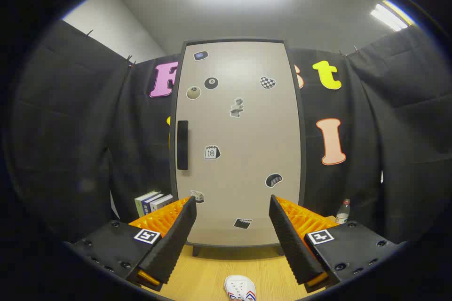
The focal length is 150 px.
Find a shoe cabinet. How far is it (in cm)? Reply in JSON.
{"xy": [237, 150], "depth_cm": 40.2}
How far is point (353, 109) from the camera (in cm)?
69.8
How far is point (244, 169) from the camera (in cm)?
39.8
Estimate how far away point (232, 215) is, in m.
0.389
